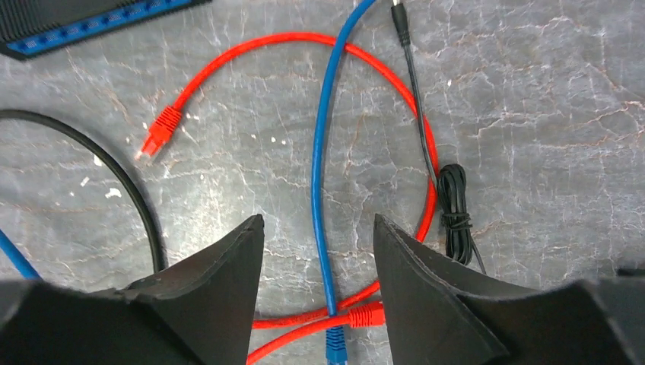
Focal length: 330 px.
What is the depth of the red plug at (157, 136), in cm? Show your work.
Actual size ≈ 3.5 cm
Edge pixels: (147, 155), (174, 108)
Apparent size = √((174 − 147)² + (155 − 108)²) = 54 px
Distance from the camera = focal length × actual size / apparent size = 330 × 3.5 / 54 = 21.4 cm
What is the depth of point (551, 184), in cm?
21.4
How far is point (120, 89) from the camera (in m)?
0.225
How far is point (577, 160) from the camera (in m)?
0.213
